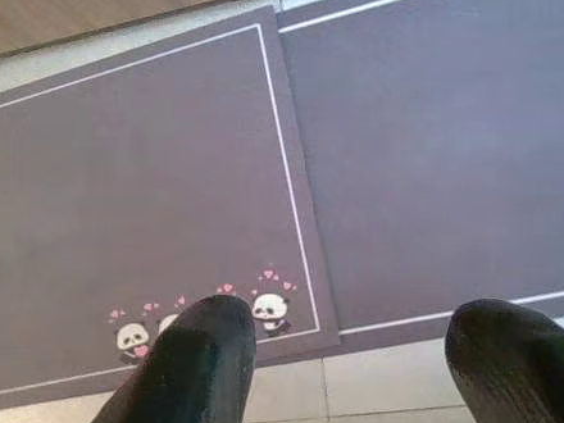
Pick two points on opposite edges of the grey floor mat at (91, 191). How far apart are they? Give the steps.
Actual size ~ 41.9 cm
Endpoints: (71, 71), (122, 373)
Size in pixels = sqrt((122 - 71)**2 + (373 - 71)**2) = 306 px
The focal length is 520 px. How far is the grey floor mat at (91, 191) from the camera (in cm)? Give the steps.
Depth = focal length * actual size / size in pixels = 520 * 41.9 / 306 = 71.2 cm
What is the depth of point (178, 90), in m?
0.688
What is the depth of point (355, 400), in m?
0.642
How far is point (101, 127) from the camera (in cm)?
70.1
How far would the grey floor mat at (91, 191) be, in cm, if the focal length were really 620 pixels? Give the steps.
Depth = focal length * actual size / size in pixels = 620 * 41.9 / 306 = 84.9 cm
